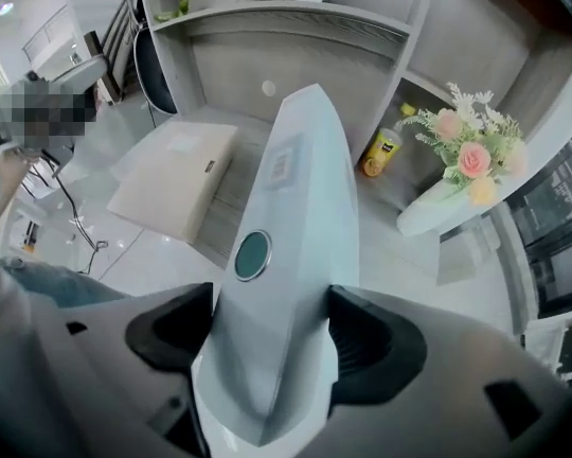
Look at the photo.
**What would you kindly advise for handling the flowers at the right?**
Gently, without crushing the petals.

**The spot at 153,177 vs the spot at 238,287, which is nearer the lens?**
The spot at 238,287.

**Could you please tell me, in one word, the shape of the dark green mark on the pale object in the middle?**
Round

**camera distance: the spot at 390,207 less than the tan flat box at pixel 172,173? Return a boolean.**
False

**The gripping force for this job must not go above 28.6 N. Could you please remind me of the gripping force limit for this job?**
The gripping force limit is 28.6 N.

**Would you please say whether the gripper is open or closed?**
The gripper is closed around a long, pale object.

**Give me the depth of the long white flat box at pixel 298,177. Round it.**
3 inches.

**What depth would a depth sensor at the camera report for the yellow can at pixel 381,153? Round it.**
13 inches.

